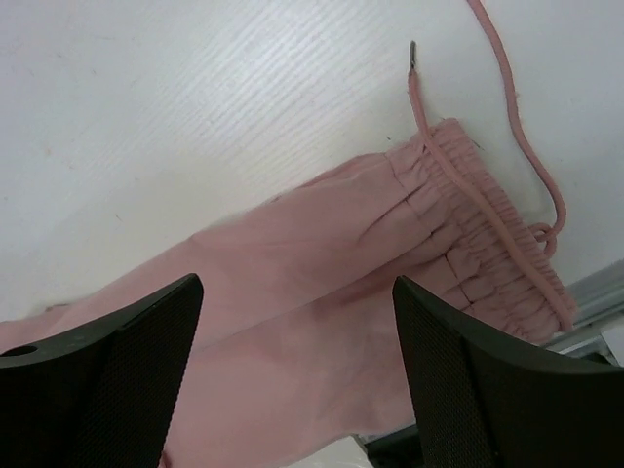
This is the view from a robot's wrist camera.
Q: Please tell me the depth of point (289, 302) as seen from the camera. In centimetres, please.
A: Depth: 23.7 centimetres.
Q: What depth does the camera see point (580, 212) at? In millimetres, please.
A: Maybe 241 millimetres.
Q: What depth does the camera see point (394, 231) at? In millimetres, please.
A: Depth: 216 millimetres.
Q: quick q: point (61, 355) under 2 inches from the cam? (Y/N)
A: N.
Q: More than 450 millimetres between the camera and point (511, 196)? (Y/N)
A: N.
